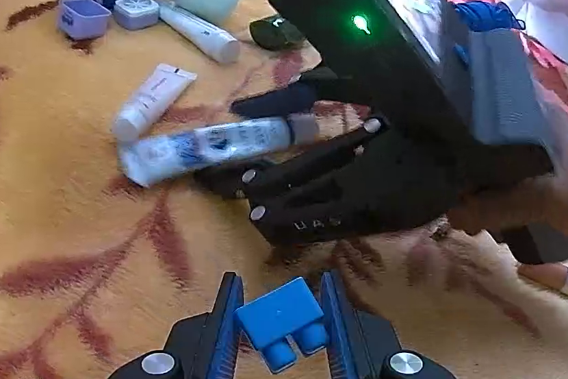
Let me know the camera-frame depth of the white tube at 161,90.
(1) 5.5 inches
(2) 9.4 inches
(2) 9.4 inches
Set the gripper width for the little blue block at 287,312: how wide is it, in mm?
19 millimeters
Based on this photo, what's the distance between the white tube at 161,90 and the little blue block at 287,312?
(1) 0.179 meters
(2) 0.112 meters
(1) 0.179 meters
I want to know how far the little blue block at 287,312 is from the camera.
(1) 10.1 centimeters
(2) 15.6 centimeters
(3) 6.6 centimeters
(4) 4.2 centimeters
(1) 10.1 centimeters
